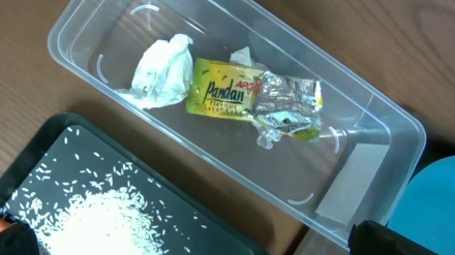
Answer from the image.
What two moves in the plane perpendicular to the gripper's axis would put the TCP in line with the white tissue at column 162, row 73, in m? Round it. left: 0.03, then down: 0.03
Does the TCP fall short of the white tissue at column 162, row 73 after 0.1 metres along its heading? yes
